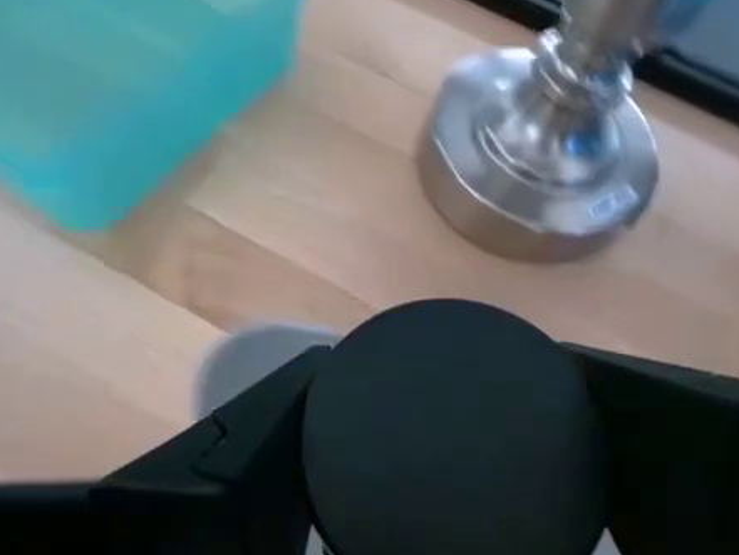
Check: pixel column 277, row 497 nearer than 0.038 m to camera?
No.
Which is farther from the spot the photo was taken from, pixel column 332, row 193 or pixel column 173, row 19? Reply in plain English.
Of pixel column 332, row 193 and pixel column 173, row 19, the more distant from the viewpoint is pixel column 173, row 19.
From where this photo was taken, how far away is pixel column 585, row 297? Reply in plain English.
As far as I can tell, pixel column 585, row 297 is 0.283 m from the camera.
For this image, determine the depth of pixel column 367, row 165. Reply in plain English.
As far as I can tell, pixel column 367, row 165 is 0.311 m from the camera.
